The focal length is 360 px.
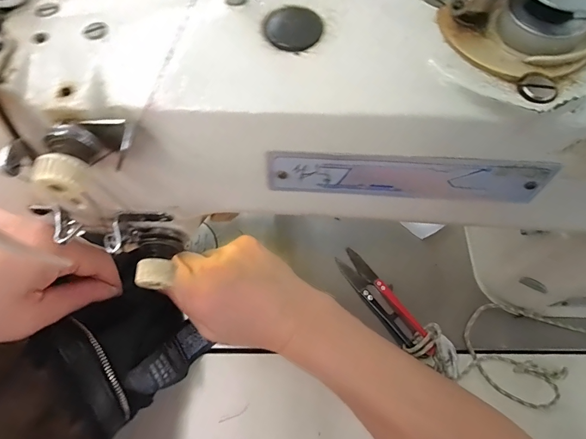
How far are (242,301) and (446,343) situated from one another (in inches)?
6.14

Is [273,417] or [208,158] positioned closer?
[208,158]

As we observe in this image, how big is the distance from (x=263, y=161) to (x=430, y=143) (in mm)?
60

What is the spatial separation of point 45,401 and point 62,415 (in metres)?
0.012

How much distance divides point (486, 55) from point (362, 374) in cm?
21.5

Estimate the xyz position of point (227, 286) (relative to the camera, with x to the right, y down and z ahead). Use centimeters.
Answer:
(-4.6, 4.7, 25.5)

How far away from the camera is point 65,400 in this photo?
0.202 metres

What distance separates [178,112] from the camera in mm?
123

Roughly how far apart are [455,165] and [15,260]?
0.710 feet

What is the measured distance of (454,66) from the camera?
0.390 ft

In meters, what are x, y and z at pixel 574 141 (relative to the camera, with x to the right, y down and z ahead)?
(0.095, -0.026, 0.122)

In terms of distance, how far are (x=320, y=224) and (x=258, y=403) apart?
0.514 feet

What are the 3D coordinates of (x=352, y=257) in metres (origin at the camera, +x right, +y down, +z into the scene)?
(0.053, 0.034, 0.322)

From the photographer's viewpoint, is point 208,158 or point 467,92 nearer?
point 467,92

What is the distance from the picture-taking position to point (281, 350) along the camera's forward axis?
25.5 cm

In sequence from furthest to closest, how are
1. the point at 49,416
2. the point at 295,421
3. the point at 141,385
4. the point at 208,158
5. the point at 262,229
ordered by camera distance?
the point at 262,229
the point at 295,421
the point at 141,385
the point at 49,416
the point at 208,158

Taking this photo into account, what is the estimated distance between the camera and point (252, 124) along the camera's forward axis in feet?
0.411

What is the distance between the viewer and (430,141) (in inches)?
4.97

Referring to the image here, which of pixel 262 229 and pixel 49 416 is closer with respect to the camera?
pixel 49 416

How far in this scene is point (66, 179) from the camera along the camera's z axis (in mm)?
115

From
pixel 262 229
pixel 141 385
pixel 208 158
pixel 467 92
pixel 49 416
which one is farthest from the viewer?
pixel 262 229

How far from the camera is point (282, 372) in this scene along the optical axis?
0.924ft

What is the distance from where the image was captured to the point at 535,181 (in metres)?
0.136
